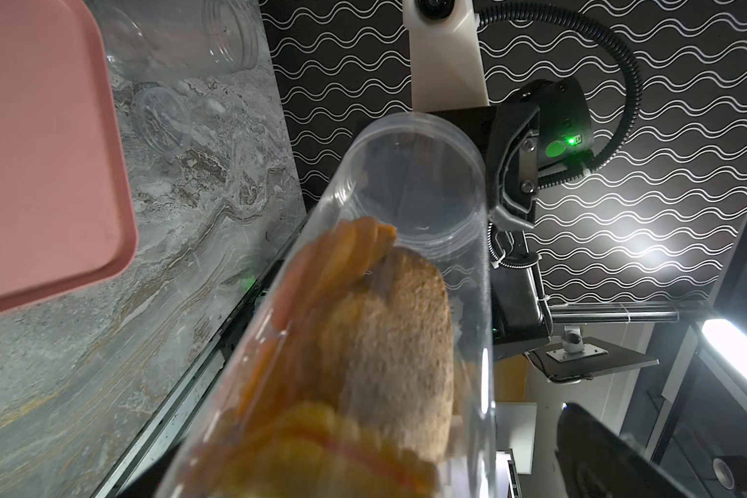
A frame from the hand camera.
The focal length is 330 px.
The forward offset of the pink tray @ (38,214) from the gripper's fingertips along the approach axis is 156mm.
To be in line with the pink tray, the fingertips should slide 263mm left.
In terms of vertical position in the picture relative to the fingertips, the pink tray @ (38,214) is further up.
